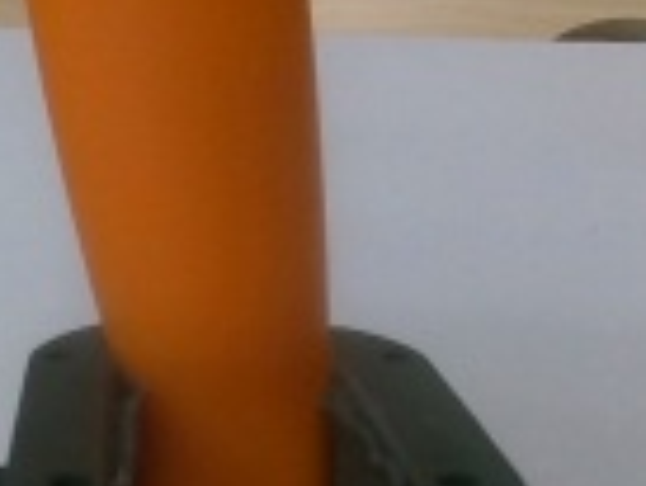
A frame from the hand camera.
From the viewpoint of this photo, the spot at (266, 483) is 91 mm away.
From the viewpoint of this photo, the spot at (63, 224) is 336 mm away.
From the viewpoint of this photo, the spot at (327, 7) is 438 mm away.
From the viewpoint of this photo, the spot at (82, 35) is 78 mm away.
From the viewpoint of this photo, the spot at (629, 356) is 257 mm away.
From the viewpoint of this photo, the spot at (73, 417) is 81 mm away.
